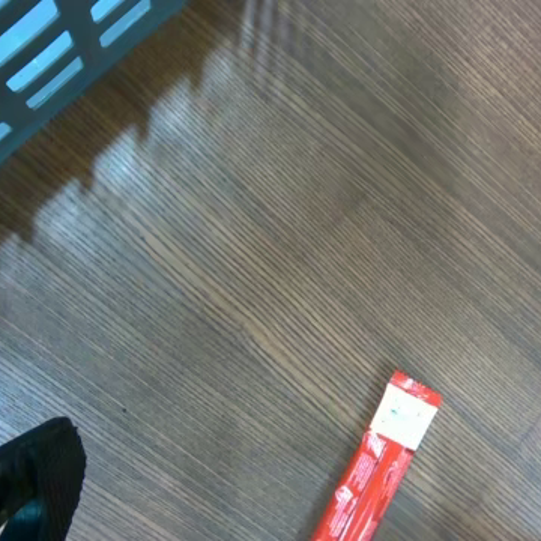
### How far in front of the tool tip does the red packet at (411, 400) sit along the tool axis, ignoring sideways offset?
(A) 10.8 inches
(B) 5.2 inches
(B)

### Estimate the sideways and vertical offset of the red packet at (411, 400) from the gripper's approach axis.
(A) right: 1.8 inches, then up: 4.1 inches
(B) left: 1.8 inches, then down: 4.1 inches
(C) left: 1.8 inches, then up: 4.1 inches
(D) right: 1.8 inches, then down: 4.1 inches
(D)

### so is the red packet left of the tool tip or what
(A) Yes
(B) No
(B)

